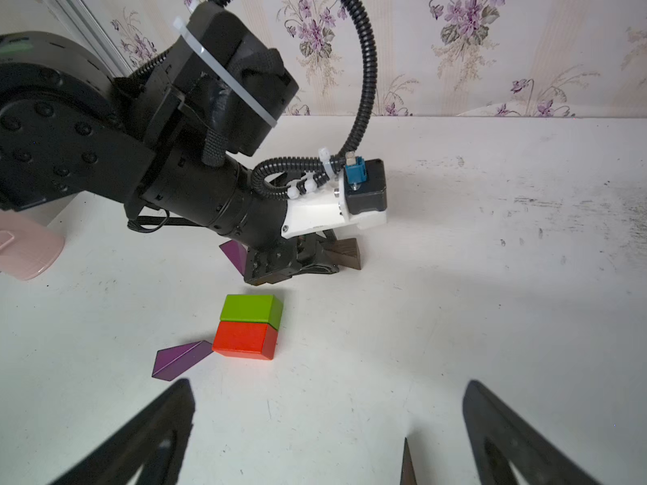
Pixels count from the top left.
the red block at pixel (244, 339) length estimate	66 millimetres
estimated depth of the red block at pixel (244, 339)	286 millimetres
